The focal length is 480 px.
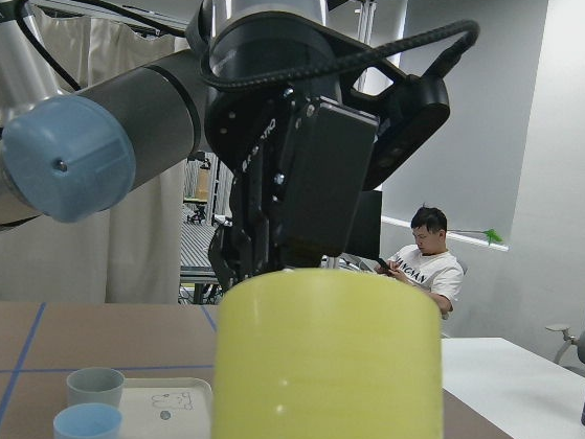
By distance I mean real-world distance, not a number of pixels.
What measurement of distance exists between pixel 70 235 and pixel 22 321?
72.7 cm

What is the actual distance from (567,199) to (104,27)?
105.90 inches

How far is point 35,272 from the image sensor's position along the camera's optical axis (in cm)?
172.1

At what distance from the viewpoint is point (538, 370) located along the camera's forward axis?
57.83 inches

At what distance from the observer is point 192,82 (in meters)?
0.388

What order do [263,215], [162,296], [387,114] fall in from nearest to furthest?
[263,215] < [387,114] < [162,296]

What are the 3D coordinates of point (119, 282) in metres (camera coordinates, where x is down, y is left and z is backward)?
(0.243, 0.662, -1.840)

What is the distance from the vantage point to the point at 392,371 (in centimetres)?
13.1

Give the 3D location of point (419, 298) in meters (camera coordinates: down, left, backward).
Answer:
(0.024, -0.038, -0.146)

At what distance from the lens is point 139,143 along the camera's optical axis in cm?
36.0

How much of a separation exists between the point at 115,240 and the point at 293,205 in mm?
1734

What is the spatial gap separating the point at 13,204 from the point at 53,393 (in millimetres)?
498

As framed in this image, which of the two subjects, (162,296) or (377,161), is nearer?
(377,161)

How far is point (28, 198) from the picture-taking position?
35.4 centimetres

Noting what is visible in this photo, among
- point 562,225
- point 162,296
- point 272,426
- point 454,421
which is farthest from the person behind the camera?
point 562,225

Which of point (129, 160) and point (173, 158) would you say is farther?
point (173, 158)

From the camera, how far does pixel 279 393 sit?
128 millimetres

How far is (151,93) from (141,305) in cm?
100.7

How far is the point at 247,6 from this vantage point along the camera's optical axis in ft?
0.939

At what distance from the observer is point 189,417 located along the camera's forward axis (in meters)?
0.761

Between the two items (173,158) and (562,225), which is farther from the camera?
(562,225)

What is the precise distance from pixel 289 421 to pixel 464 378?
4.423 feet

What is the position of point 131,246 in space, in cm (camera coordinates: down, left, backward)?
(10.2, 61.9, -184.3)
